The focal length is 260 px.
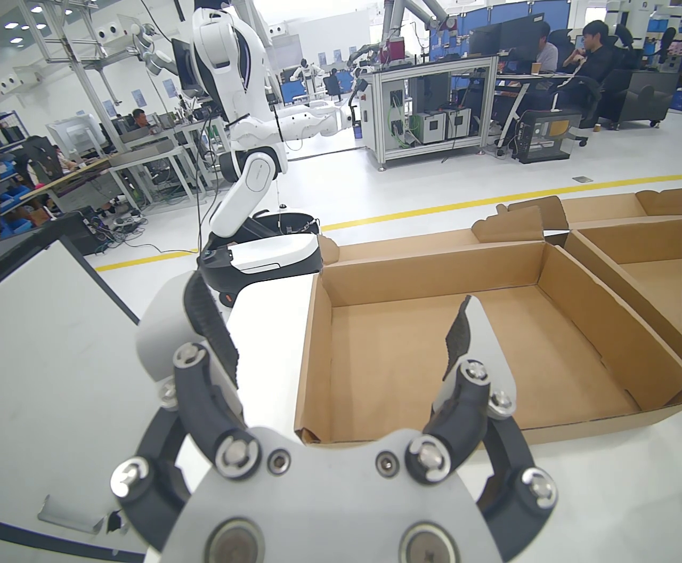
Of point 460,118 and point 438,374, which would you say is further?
point 460,118

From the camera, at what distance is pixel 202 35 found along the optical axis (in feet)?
2.513

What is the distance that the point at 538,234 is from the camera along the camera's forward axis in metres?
0.335

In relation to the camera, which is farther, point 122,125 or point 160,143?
point 122,125

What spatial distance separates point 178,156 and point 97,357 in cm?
353.5

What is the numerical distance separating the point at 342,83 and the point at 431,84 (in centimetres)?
193.8

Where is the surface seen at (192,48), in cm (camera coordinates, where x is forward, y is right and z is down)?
(79.6, -47.4, -80.0)

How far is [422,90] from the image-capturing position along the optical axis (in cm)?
271.4

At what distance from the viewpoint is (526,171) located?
2266 mm

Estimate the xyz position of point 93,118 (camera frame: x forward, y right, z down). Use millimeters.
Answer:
(3155, -3242, -2258)

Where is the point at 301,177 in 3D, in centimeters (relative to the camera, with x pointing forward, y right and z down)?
(308.4, -37.8, -131.6)

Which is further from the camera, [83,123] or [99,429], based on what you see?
[83,123]

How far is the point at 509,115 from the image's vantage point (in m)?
2.474

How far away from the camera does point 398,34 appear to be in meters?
2.455

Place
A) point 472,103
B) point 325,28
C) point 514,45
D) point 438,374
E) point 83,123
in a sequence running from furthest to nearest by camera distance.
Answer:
point 325,28 > point 83,123 > point 472,103 > point 514,45 > point 438,374

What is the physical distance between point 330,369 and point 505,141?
3468mm

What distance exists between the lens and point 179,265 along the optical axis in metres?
2.020

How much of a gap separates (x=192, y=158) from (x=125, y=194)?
37.95 inches

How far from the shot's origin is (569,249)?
0.337 meters

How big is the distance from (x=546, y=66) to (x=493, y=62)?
1.683 feet

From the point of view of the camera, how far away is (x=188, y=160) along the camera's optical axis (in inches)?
122.27

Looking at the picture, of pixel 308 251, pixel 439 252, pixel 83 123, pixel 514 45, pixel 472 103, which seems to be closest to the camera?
pixel 439 252

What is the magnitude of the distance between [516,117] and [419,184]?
1332 millimetres
